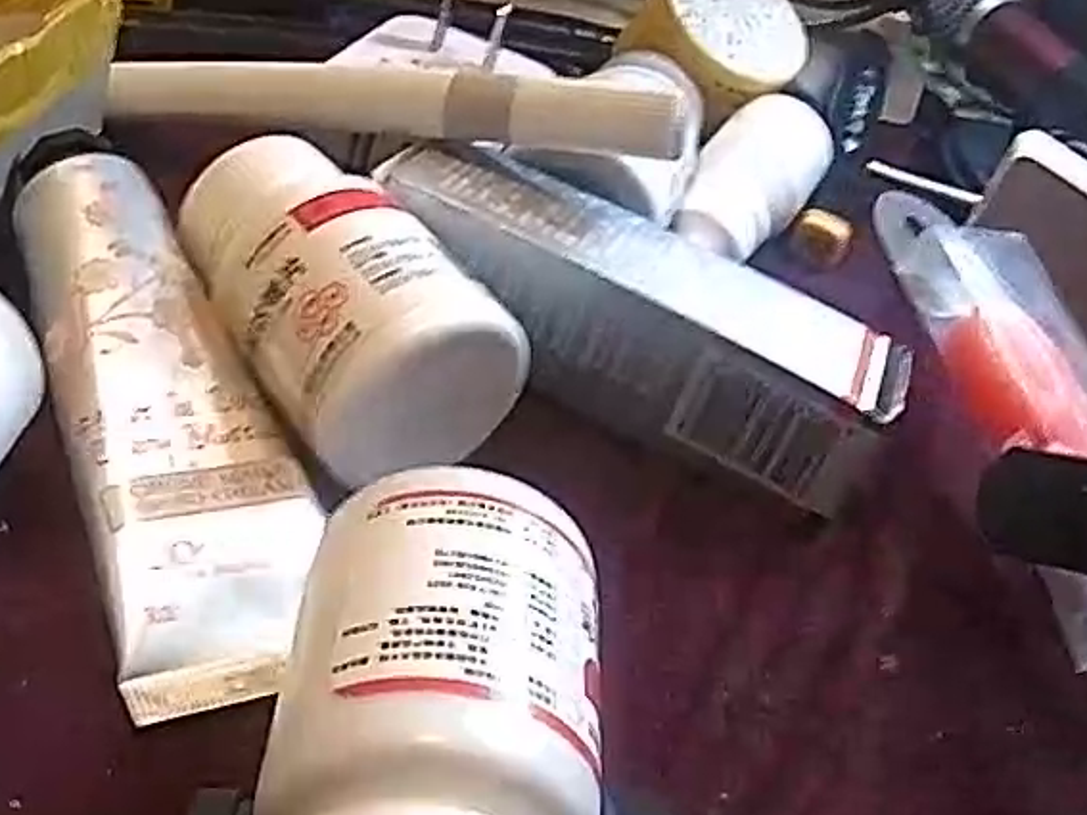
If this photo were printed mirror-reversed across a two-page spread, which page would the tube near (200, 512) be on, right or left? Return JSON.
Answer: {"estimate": "right"}
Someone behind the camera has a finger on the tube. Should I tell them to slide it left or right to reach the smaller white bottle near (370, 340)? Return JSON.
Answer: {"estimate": "right"}
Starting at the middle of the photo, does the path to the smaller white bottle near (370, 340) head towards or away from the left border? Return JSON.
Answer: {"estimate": "towards"}
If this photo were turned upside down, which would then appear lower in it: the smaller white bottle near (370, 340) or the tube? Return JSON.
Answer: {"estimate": "the smaller white bottle"}
